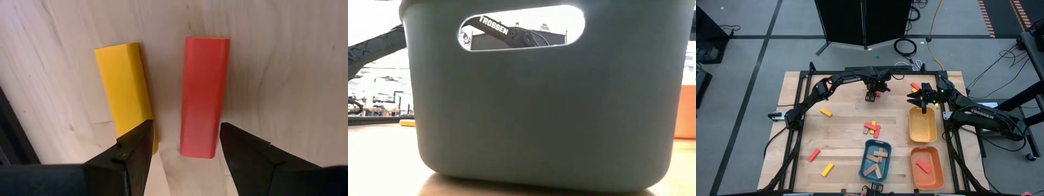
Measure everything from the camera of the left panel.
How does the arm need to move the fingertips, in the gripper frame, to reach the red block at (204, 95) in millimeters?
6 mm to the right, then 23 mm up, then 2 mm back

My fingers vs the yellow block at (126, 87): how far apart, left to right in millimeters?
40 mm to the left

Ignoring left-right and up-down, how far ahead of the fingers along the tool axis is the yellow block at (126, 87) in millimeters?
Around 6 mm

